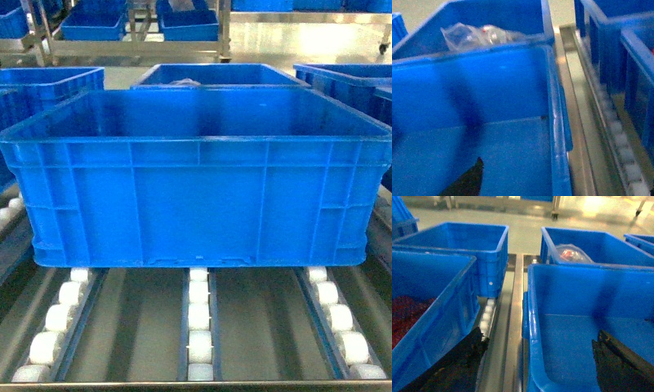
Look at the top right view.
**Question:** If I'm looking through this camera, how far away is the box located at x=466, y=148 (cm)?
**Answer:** The box located at x=466, y=148 sits about 46.7 cm away.

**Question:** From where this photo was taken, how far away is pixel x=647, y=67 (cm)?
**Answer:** 30.1 cm or so.

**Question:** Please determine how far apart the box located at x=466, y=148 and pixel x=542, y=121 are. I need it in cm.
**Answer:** Looks like 16.3 cm.

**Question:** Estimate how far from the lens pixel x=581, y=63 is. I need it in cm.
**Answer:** Roughly 70.2 cm.

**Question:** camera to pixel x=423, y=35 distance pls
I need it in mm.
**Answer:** Close to 646 mm.

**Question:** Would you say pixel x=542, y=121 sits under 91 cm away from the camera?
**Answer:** Yes.

